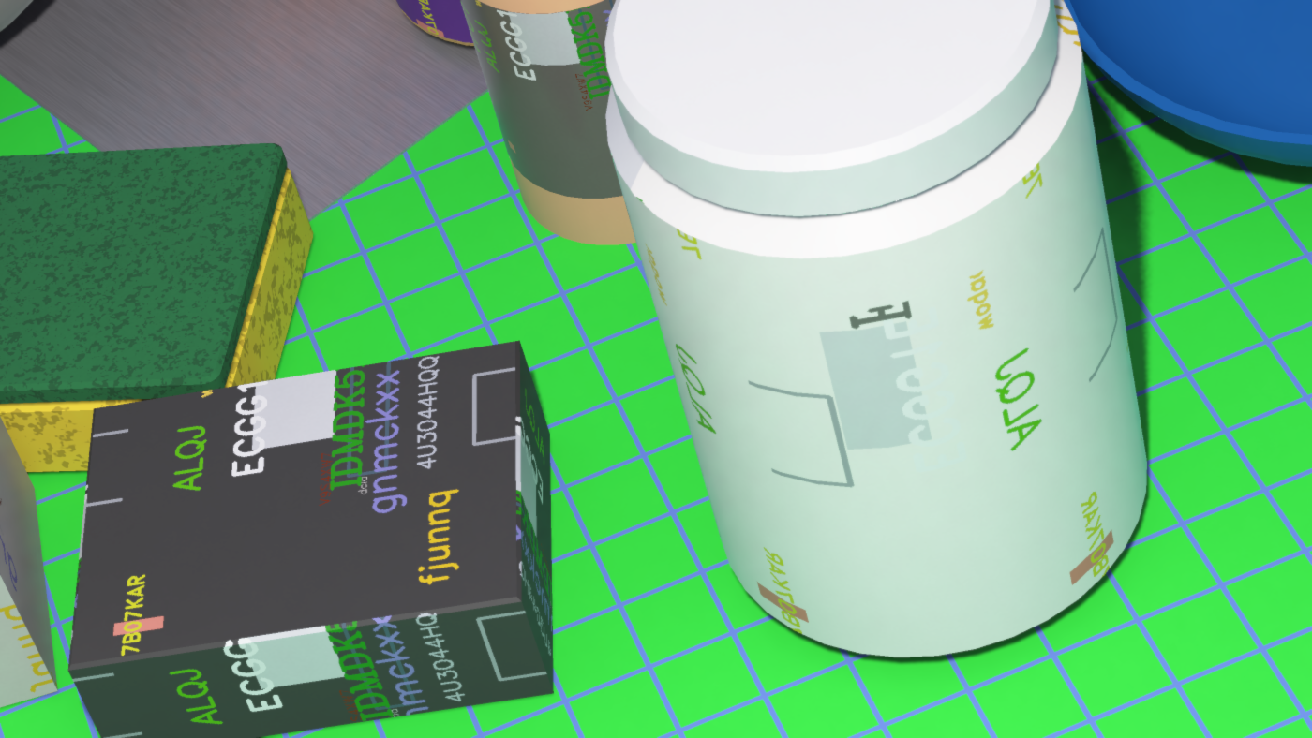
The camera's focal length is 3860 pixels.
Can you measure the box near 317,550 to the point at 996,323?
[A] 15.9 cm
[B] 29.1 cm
A
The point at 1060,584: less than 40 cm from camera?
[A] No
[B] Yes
A
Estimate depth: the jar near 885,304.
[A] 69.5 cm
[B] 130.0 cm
A
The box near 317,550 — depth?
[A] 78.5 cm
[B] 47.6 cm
A
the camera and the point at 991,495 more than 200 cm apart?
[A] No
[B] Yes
A
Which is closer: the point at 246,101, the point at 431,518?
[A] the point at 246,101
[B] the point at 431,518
B
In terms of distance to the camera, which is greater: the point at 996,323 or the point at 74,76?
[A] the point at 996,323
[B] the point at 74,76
B
